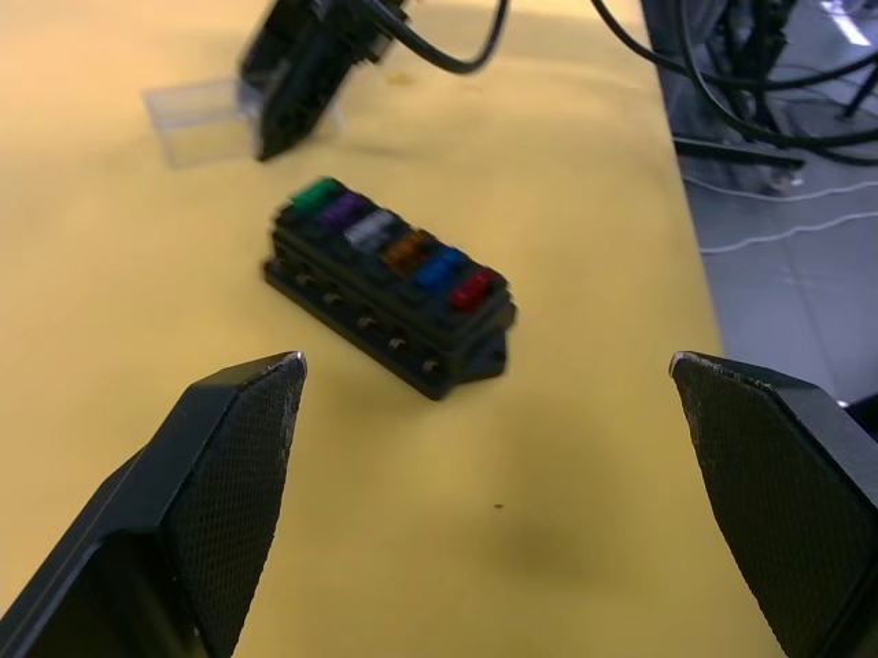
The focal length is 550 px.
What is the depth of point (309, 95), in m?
0.259
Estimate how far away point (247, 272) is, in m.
0.239
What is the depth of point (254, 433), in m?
0.077
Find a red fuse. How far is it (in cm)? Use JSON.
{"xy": [468, 295], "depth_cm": 18.8}
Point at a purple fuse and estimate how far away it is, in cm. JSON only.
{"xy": [339, 215], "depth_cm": 21.0}
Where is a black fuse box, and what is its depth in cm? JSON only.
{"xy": [428, 311], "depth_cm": 18.6}
